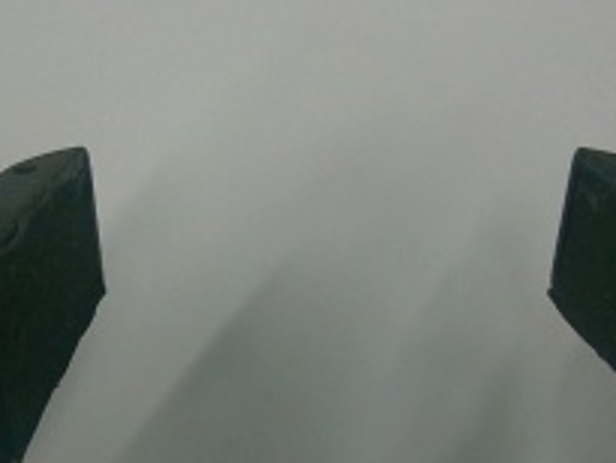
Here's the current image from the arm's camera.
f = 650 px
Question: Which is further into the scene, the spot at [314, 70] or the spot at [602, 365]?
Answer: The spot at [314, 70].

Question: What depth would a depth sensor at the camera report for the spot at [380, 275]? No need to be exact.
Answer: Approx. 5 inches.

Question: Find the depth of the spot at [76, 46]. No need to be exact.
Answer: Approx. 6 inches.

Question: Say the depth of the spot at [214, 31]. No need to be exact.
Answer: Approx. 6 inches.

